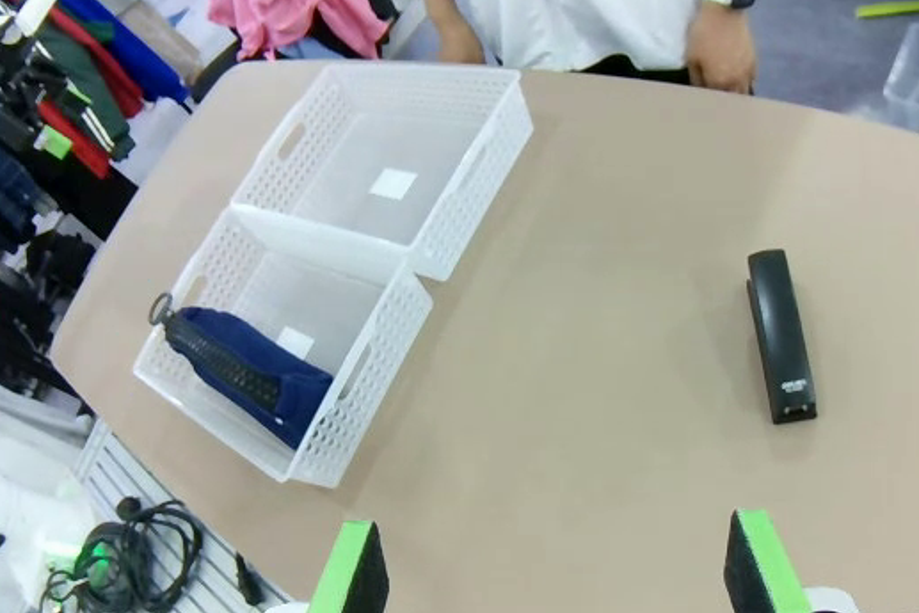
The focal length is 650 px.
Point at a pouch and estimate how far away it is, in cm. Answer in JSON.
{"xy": [249, 374], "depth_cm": 51.0}
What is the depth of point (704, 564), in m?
0.417
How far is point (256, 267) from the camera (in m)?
0.695
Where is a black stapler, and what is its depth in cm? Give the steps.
Location: (781, 338)
Endpoints: (764, 252), (796, 419)
Size in the image = √((796 − 764)² + (419 − 252)²) = 170 px
True size ≈ 11.9 cm
Distance = focal length × true size ÷ size in the image = 650 × 11.9 ÷ 170 = 45.5 cm
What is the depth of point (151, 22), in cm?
259.0
